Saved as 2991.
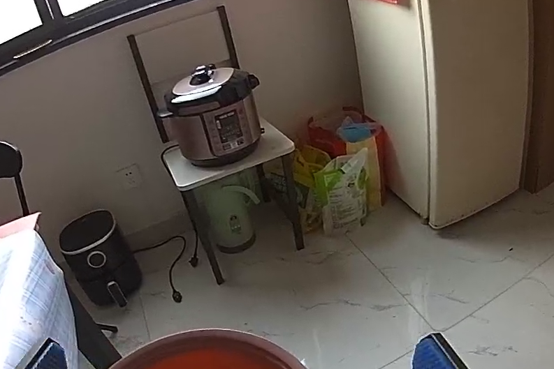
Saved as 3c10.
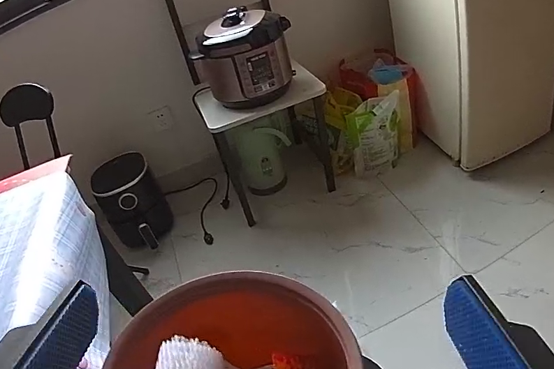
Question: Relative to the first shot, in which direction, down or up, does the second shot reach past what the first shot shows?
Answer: down

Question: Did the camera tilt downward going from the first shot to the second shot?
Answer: yes

